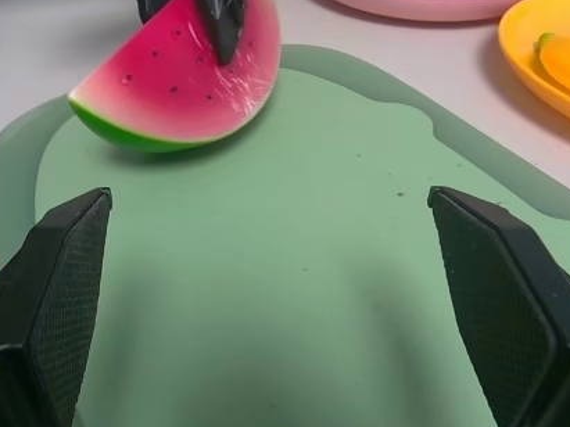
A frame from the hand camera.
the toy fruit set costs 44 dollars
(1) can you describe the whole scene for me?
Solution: a smooth green surface with a darker green edge fills most of the view, with black gripper fingers on the left and right. a toy-like watermelon wedge is at the upper left with something black against it. along the top there's a pale surface, part of a pink item, and a yellow-orange dish with something orange in it at the right.
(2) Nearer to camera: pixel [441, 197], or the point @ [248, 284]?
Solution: It looks like pixel [441, 197] is nearer.
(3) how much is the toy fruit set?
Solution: it costs 44 dollars.
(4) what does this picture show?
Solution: a close-up from a gripper's view of a watermelon wedge over a flat green surface, with parts of a pink item and a yellow-orange dish at the top.
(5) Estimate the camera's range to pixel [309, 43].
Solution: Roughly 35.2 centimeters.
